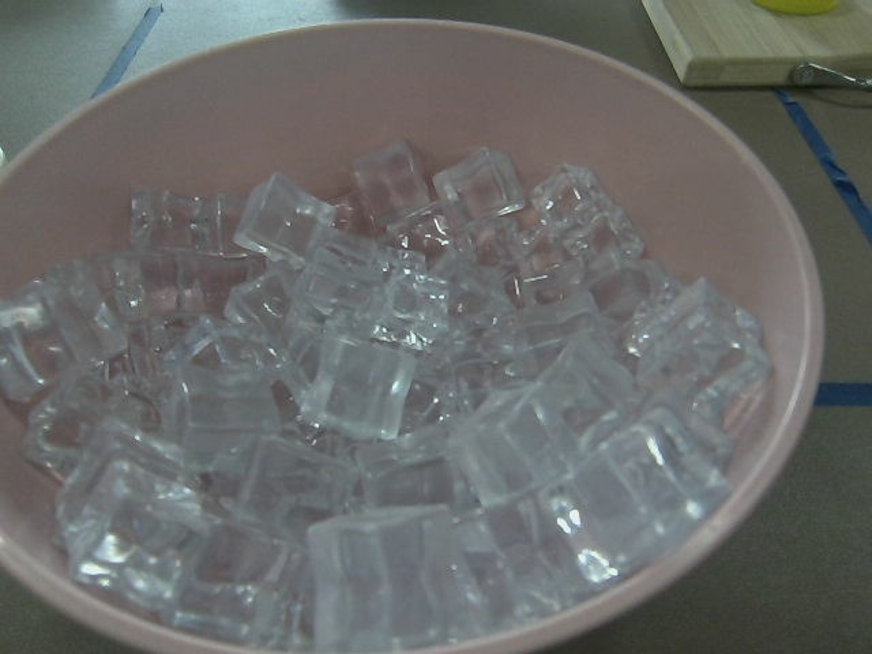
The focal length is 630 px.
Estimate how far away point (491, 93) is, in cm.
22.1
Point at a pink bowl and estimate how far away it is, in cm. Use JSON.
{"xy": [297, 101], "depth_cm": 21.9}
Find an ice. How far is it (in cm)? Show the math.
Position in the image: (282, 218)
Edge pixels: (248, 202), (312, 242)
Size in the image = sqrt((312 - 248)^2 + (242 - 202)^2) = 75 px
Real size ≈ 2.4 cm
Depth = focal length * real size / size in the image = 630 * 2.4 / 75 = 20.2 cm
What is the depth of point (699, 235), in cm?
18.9
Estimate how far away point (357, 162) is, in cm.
22.8
